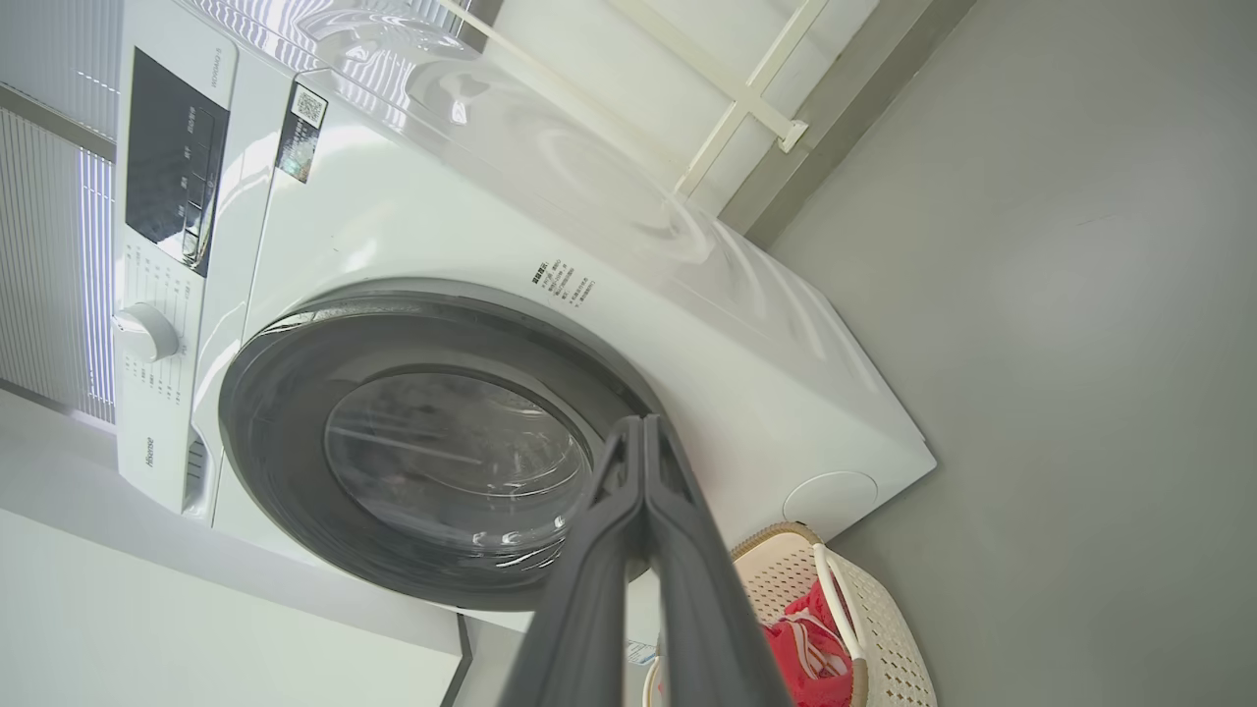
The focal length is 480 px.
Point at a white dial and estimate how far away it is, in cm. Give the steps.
Position in the image: (145, 332)
Edge pixels: (133, 304), (154, 362)
Span in the image = sqrt((154 - 133)**2 + (362 - 304)**2) = 62 px
Physical span ~ 5.6 cm
Depth = focal length * physical span / span in the image = 480 * 5.6 / 62 = 43.4 cm
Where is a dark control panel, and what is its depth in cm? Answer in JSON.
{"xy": [178, 177], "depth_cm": 36.6}
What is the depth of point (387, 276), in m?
0.40
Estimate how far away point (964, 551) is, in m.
0.49
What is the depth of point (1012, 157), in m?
0.66
